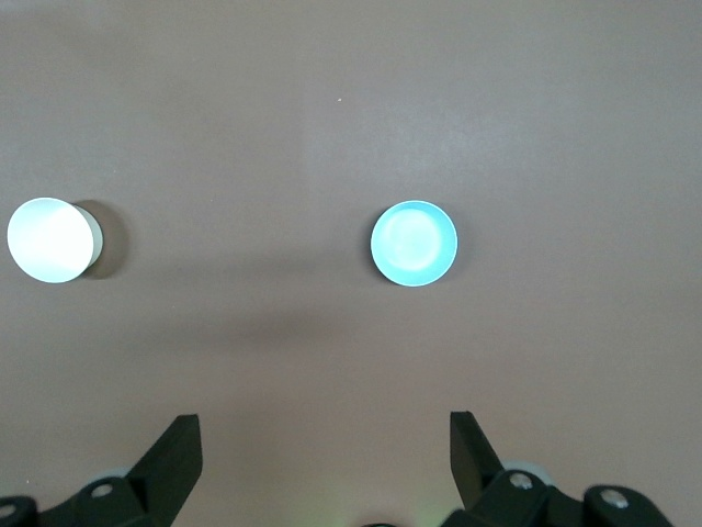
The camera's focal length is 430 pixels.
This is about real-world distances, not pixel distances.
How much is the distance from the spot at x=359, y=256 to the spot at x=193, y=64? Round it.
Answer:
0.36m
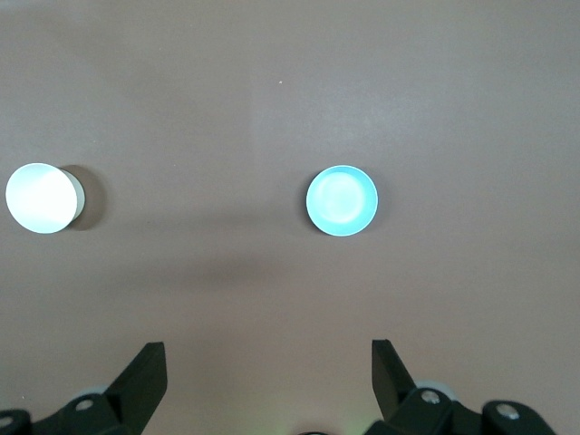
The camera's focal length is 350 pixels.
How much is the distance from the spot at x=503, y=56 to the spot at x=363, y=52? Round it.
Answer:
0.24m
